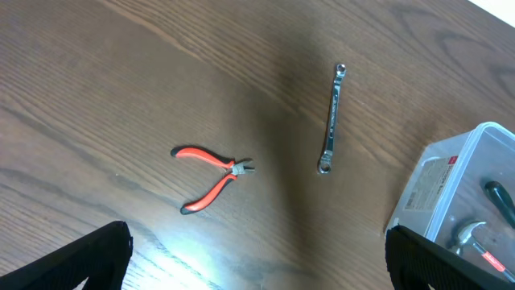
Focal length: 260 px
The gripper's vertical error to the small hammer at x=465, y=240, expressed in its own frame, is 21.1 centimetres down.
The lateral shift required before the jaws line up with the small hammer at x=465, y=240 is 29.4 centimetres right.
Straight-line range from the fingertips to the container at x=444, y=201: 27.5 centimetres.
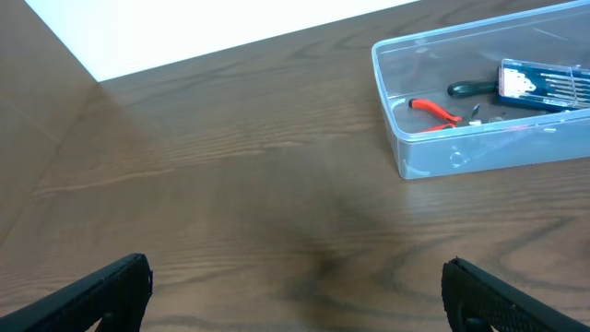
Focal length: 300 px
The lateral shift required before the jaws line up with the container at x=523, y=136 is 24.2 centimetres right.
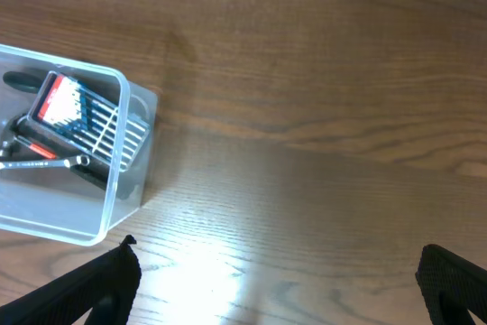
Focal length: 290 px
The lateral shift required before the jaws line up with the container at x=49, y=204 is 31.7 centimetres left.
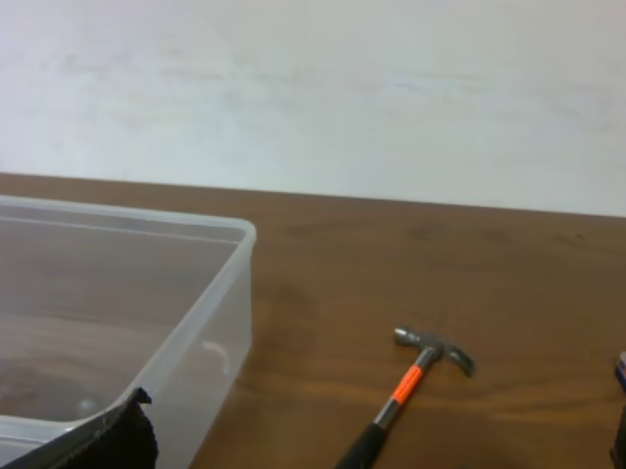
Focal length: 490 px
The lateral shift required before the jaws line up with the small hammer at x=352, y=462 is 1.7 centimetres left.
